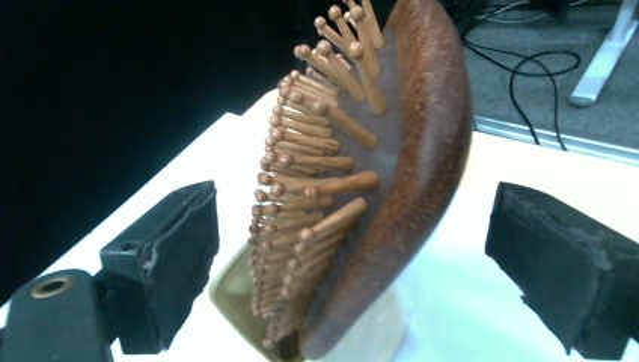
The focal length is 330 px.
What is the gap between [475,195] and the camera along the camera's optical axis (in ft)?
0.95

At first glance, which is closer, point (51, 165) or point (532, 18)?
point (51, 165)

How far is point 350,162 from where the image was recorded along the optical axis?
94mm

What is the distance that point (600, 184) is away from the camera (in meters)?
0.28

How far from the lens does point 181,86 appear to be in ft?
3.85

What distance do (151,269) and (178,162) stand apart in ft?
1.41

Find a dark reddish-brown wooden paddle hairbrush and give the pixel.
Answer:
(392,181)

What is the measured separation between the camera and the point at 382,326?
0.637 ft

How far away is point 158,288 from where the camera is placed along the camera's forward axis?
6.4 centimetres

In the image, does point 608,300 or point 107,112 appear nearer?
point 608,300

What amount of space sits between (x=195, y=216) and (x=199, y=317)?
0.829ft

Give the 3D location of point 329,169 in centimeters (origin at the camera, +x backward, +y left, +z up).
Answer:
(-9.7, -0.3, 0.3)

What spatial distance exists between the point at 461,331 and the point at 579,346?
0.587 feet

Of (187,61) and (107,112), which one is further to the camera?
(187,61)

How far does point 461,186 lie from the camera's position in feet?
0.98

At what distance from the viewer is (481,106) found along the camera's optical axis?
1228 millimetres

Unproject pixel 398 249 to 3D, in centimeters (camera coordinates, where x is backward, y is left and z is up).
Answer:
(-7.6, -1.8, -1.6)

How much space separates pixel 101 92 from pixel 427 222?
3.846 ft
